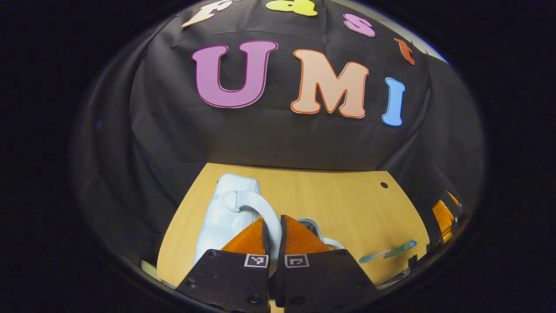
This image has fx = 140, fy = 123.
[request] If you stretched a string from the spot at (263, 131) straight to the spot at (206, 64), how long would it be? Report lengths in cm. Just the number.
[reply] 36.5
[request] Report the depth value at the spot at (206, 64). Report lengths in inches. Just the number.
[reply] 12.8
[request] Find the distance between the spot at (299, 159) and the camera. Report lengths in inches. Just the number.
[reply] 24.1
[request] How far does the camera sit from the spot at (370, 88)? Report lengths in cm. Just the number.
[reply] 38.0
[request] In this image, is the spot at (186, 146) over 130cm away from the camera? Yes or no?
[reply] No
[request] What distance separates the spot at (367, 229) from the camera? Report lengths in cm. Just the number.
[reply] 35.1
